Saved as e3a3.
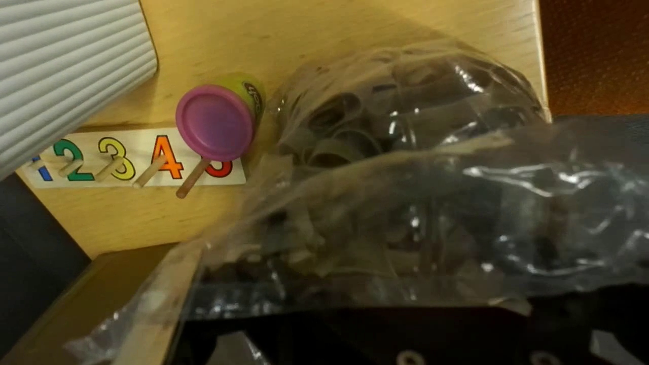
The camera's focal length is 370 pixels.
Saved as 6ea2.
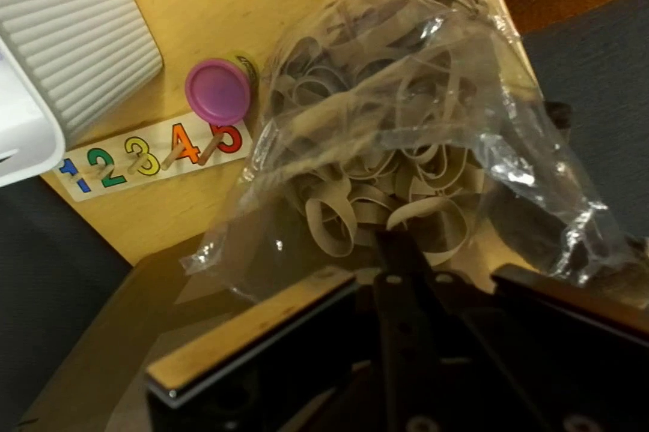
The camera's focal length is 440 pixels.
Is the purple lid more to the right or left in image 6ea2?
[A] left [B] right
A
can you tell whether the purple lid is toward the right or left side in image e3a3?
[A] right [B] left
B
